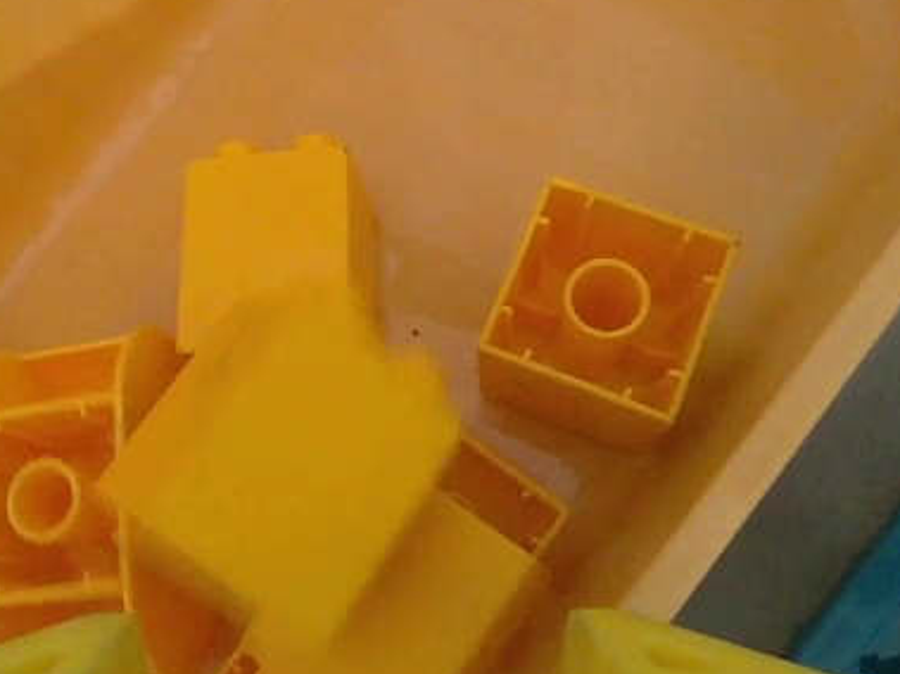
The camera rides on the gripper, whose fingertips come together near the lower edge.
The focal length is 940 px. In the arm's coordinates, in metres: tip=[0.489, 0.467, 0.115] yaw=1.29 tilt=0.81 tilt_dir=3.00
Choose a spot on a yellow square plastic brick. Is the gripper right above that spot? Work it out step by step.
Yellow square plastic brick: pixel (290, 454)
Where the gripper would land: (397, 655)
Gap right in the picture ≈ -0.013 m
Gap up in the picture ≈ 0.027 m
Picture right, in the arm's axes = (cos(yaw), sin(yaw)) = (cos(1.29), sin(1.29)) = (0.277, 0.961)
Picture up, in the arm's axes = (-sin(yaw), cos(yaw)) = (-0.961, 0.277)
Move = gap right * picture right + gap up * picture up = -0.013 * (0.277, 0.961) + 0.027 * (-0.961, 0.277) = (-0.030, -0.005) m
Target = tip + move = (0.489, 0.467) + (-0.030, -0.005) = (0.459, 0.462) m
Distance to move = sqrt((-0.030)^2 + (-0.005)^2) = 0.030 m
Lined up (within 0.02 m)? 0.030 >= 0.02, so no
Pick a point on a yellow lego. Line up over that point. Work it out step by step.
Yellow lego: pixel (597, 328)
Where the gripper would land: (397, 655)
Gap right in the picture ≈ 0.034 m
Gap up in the picture ≈ 0.050 m
Picture right, in the arm's axes = (cos(yaw), sin(yaw)) = (cos(1.29), sin(1.29)) = (0.277, 0.961)
Picture up, in the arm's axes = (-sin(yaw), cos(yaw)) = (-0.961, 0.277)
Move = gap right * picture right + gap up * picture up = 0.034 * (0.277, 0.961) + 0.050 * (-0.961, 0.277) = (-0.039, 0.047) m
Target = tip + move = (0.489, 0.467) + (-0.039, 0.047) = (0.450, 0.514) m
Distance to move = sqrt((-0.039)^2 + 0.047^2) = 0.061 m
Lined up before the move (within 0.02 m)? 0.061 >= 0.02, so no
